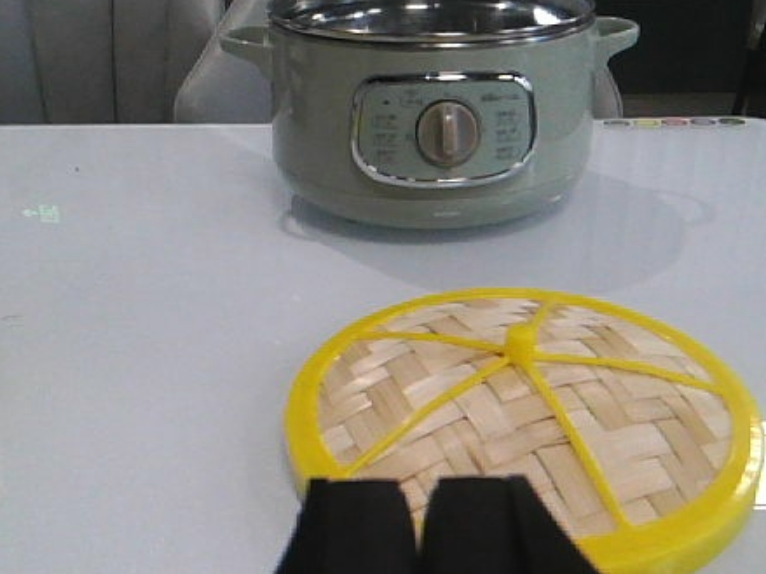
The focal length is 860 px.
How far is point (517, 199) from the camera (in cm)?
59.2
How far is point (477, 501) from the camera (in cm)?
11.1
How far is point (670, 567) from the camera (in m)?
0.324
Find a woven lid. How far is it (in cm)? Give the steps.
Location: (576, 395)
Edge pixels: (322, 345), (754, 495)
Span in the image = sqrt((754 - 322)^2 + (495 - 345)^2) = 457 px
Real span ≈ 21.6 cm
Depth = focal length * real span / span in the image = 860 * 21.6 / 457 = 40.6 cm
